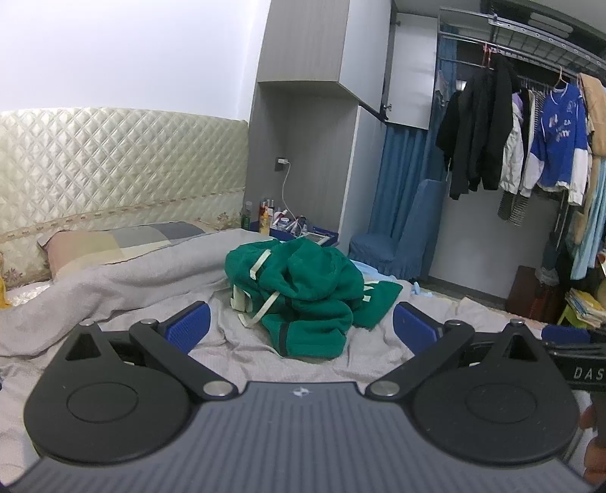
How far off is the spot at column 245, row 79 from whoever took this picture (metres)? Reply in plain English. In camera coordinates, the spot at column 245, row 79 has a depth of 1.43 m.
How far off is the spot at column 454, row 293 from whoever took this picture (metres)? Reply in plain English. In camera coordinates, the spot at column 454, row 293 has a depth of 2.24 m.
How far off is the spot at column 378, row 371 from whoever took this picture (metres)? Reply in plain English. In camera coordinates, the spot at column 378, row 371 has a depth of 0.54 m.
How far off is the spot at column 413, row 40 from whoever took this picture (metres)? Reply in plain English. In camera coordinates, the spot at column 413, row 40 has a depth of 1.92 m.
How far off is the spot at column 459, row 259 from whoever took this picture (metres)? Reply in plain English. In camera coordinates, the spot at column 459, row 259 has a depth of 2.27 m.
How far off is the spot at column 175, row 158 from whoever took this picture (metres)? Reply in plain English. In camera coordinates, the spot at column 175, row 158 has a depth of 1.07 m.
